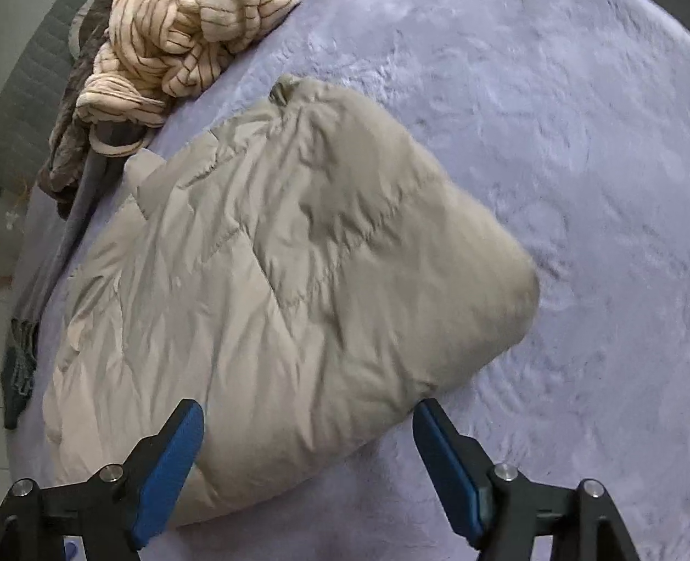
Let me know the depth of point 99,368. -> Approximately 190mm.
Looking at this photo, what's the depth of point 57,163? -> Approximately 375mm.
Compute the depth of point 288,254 in camera coordinates. -> Approximately 150mm.
How much larger is the depth of point 256,56 than that of point 218,399? -> Approximately 214mm.
Tell me if point 479,178 is farther away than point 152,98. -> No.
Point 288,254 from point 57,163, distance? -> Approximately 525mm.
